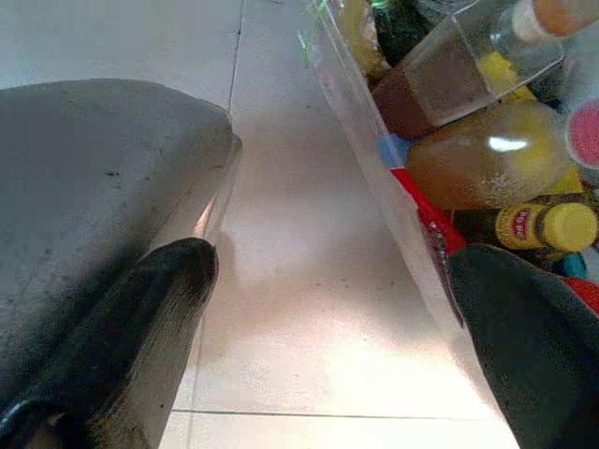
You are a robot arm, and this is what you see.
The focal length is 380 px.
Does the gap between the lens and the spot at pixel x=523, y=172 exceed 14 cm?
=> Yes
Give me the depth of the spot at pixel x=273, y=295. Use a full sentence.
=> The camera is separated from the spot at pixel x=273, y=295 by 52.5 cm.
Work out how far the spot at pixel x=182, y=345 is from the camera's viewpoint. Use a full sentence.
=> From the look of it, the spot at pixel x=182, y=345 is 8.0 cm from the camera.
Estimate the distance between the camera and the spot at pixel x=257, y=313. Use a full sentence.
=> Looking through the camera, the spot at pixel x=257, y=313 is about 51.9 cm away.
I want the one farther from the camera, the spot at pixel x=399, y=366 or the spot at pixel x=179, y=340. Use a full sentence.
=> Ranking the spot at pixel x=399, y=366 and the spot at pixel x=179, y=340 by depth, the farther comes out as the spot at pixel x=399, y=366.
